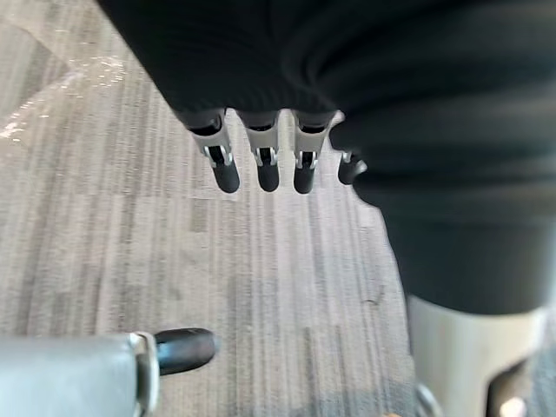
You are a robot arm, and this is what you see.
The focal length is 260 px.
> In this picture, how far from the camera is the spot at pixel (310, 94)?
Estimated at 7.3 cm.
> Pick the farther one: the spot at pixel (315, 129) or the spot at pixel (360, 142).
The spot at pixel (315, 129).
> Could you work out the distance between the spot at pixel (94, 375) and the spot at pixel (272, 356)?
Approximately 40.9 cm.
> Distance, the spot at pixel (310, 94) to the spot at pixel (360, 142)?
It comes to 2.2 cm.
> Tell me how far it is between the spot at pixel (323, 114) and the spot at pixel (258, 327).
My estimate is 44.9 cm.
